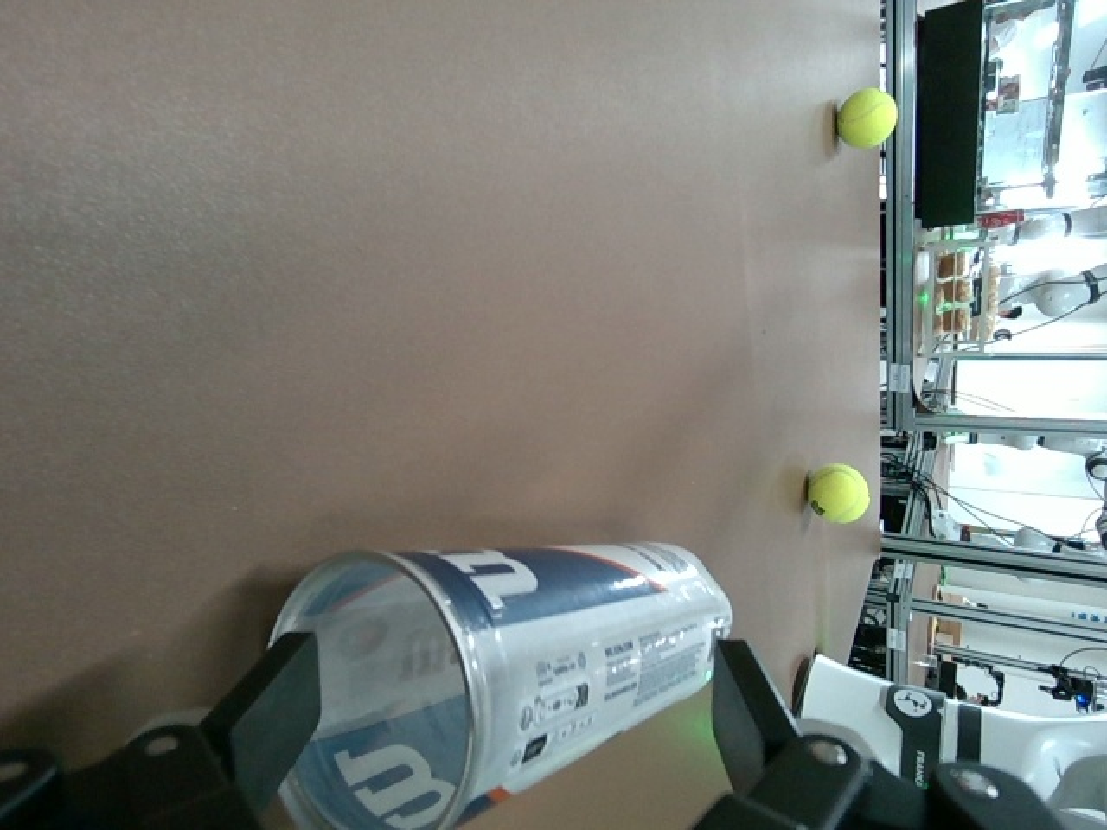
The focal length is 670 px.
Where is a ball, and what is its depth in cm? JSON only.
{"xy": [867, 116], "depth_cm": 78.9}
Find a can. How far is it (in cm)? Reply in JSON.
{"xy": [478, 670], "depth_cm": 15.2}
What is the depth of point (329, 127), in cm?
19.6
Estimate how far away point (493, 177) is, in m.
0.26
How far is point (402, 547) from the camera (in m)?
0.23
